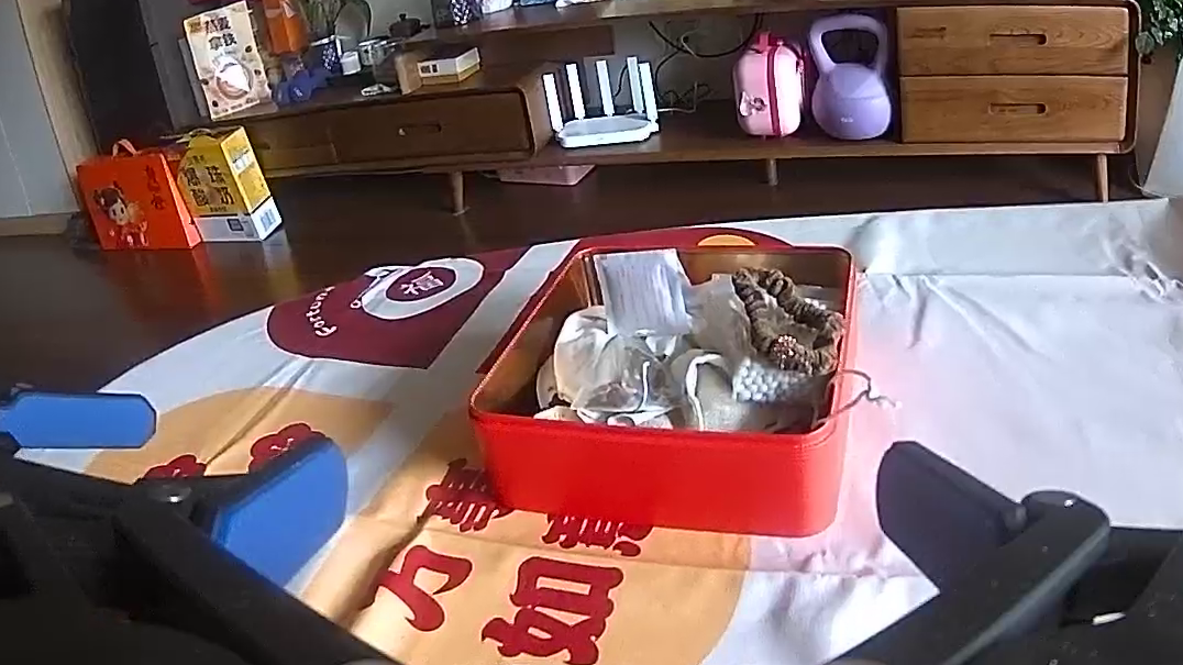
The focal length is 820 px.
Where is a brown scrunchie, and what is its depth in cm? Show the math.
Position in the image: (776, 347)
Edge pixels: (733, 288), (836, 360)
Size in the image = √((836 - 733)² + (360 - 288)²) = 126 px
Physical size ≈ 6.4 cm
Depth = focal length × physical size / size in the image = 820 × 6.4 / 126 = 41.7 cm
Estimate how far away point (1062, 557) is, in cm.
7.2
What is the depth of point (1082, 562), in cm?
7.2
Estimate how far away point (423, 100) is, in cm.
188.9
